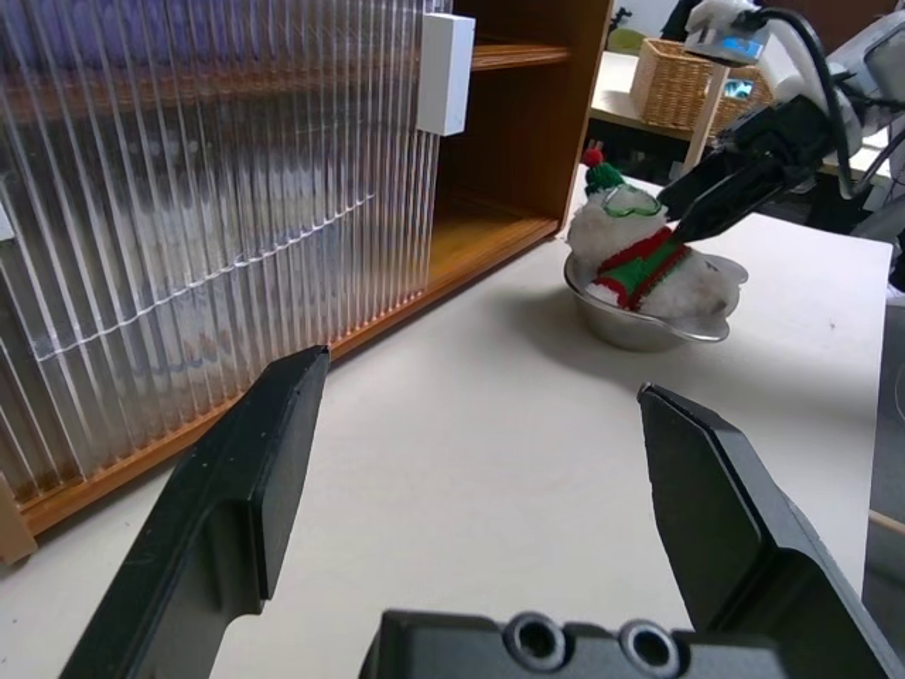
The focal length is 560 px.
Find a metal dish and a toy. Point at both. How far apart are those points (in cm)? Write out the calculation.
Metal dish: pixel (629, 331), depth ~ 37.0 cm
Toy: pixel (648, 275), depth ~ 37.3 cm
Offset across the image ~ 4.0 cm
Depth offset = 37.3 - 37.0 = 0.3 cm
Distance = sqrt(offset across the image**2 + depth offset**2) = sqrt(4.0**2 + 0.3**2) = 4.0 cm
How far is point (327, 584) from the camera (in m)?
0.22
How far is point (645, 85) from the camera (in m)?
1.03
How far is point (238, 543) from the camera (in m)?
0.07
